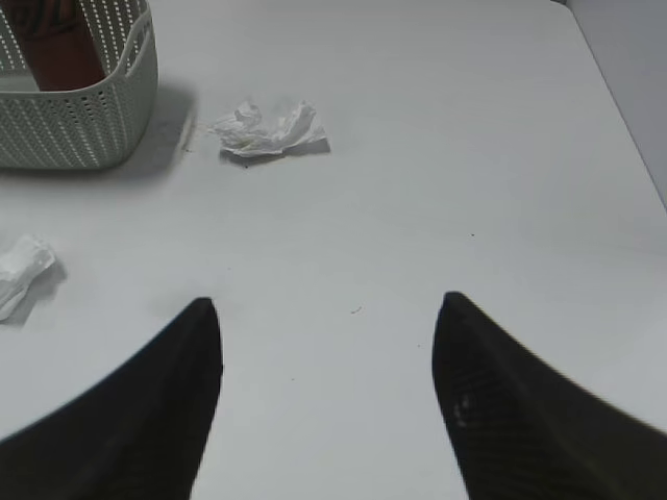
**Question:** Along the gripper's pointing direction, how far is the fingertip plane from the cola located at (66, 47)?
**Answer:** 12.4 in

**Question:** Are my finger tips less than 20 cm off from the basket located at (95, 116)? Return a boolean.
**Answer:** false

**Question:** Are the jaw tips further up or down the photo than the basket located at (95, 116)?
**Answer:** down

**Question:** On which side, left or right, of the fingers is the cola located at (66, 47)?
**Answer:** left

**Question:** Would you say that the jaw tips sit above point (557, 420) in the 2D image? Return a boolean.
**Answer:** true

